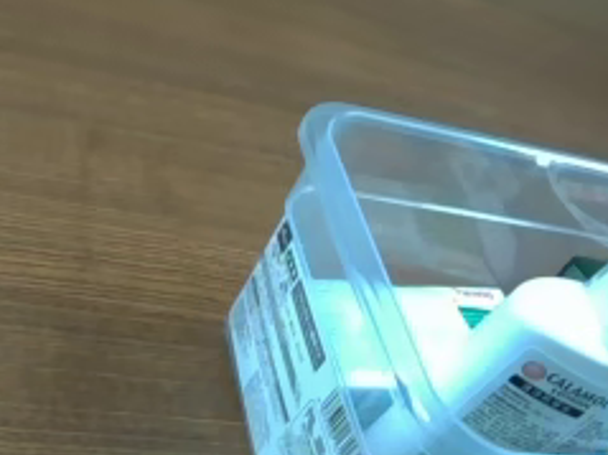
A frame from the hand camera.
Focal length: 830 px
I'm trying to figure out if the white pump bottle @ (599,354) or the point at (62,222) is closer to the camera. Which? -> The white pump bottle @ (599,354)
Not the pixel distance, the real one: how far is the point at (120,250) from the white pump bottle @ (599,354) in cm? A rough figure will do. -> 18cm
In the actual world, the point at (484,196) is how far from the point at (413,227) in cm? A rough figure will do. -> 3cm
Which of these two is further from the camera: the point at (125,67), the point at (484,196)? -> The point at (125,67)
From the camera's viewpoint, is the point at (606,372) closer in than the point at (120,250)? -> Yes
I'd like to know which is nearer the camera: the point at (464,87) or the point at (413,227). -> The point at (413,227)
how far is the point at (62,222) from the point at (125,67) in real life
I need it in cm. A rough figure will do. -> 12cm
